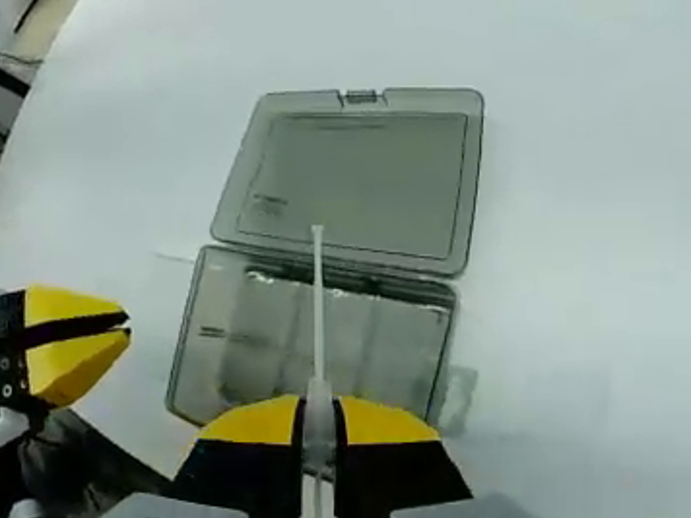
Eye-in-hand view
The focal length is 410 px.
excess range of pixel <352, 63> relative to the open compartment box at <389, 350> (cm) = 5.7
range to pixel <418, 311> (cm) = 24.6
the open compartment box at <389, 350>–pixel <70, 268> distance (cm) = 35.7
further back: pixel <70, 268> or pixel <266, 123> = pixel <70, 268>
pixel <342, 194> to pixel <352, 63> straight line (cm) = 12.3
pixel <202, 317> depth (from camera) (cm) = 26.3
